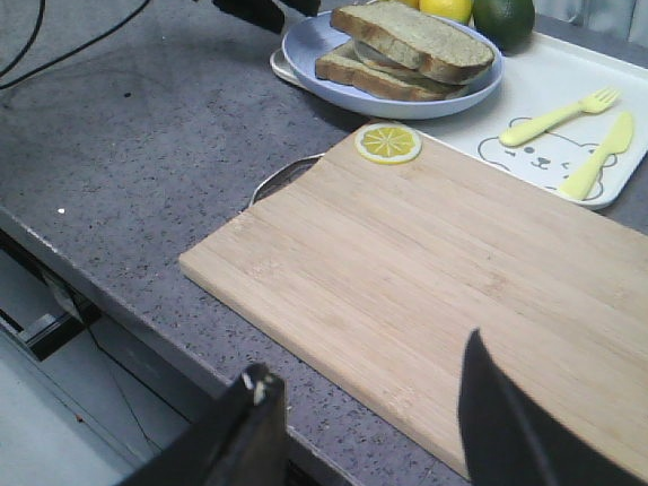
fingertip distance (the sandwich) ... 44.1 centimetres
